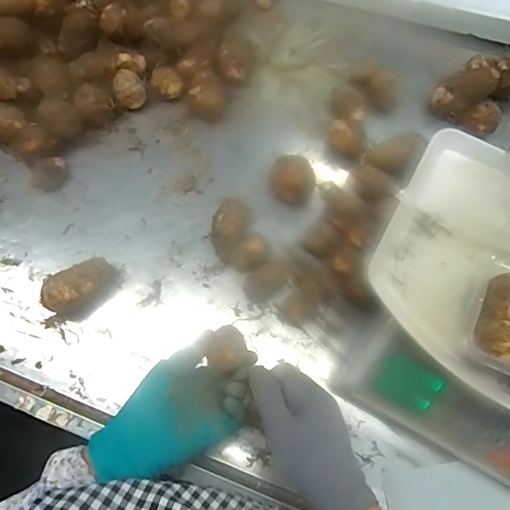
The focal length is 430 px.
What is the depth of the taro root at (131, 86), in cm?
59.1
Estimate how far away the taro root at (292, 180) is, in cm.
53.9
